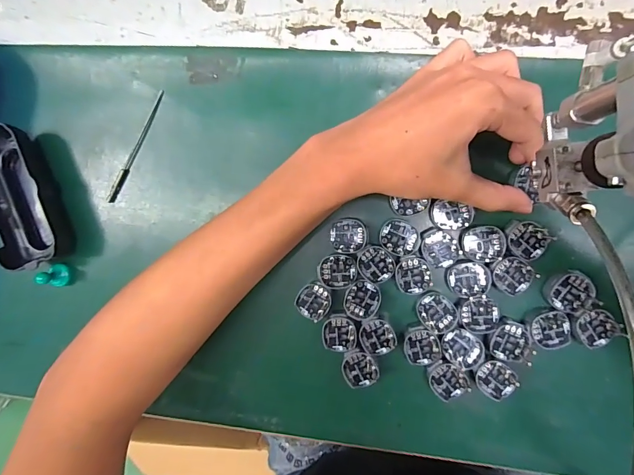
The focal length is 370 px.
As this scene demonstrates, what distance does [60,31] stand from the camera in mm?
296

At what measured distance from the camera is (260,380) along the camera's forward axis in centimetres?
29.5

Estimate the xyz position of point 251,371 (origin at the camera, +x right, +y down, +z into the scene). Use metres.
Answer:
(-0.050, 0.104, 0.296)

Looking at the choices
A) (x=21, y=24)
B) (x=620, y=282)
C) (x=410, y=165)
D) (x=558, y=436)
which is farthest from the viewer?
(x=21, y=24)

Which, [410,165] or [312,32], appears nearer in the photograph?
[410,165]

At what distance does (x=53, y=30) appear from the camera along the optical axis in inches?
11.67

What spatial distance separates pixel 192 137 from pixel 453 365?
25.8cm

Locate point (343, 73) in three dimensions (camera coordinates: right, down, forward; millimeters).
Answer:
(20, -122, 264)

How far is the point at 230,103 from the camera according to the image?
0.278 m

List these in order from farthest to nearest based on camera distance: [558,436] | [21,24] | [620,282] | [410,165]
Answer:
[21,24], [558,436], [410,165], [620,282]

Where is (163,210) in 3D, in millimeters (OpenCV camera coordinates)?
(-122, -22, 296)

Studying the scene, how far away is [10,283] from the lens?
32.0 centimetres

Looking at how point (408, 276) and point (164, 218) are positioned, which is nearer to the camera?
point (408, 276)

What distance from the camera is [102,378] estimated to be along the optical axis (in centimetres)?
23.3

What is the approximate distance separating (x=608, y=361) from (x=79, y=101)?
17.39 inches

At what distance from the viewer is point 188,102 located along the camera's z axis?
0.280 meters

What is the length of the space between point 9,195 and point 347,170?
11.35 inches

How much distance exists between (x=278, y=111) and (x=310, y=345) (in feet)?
0.594

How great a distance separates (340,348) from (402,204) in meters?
0.115

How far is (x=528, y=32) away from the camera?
24.2 centimetres

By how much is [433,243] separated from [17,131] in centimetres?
33.3

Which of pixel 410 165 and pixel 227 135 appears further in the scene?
pixel 227 135

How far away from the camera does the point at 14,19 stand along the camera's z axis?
30.2 centimetres
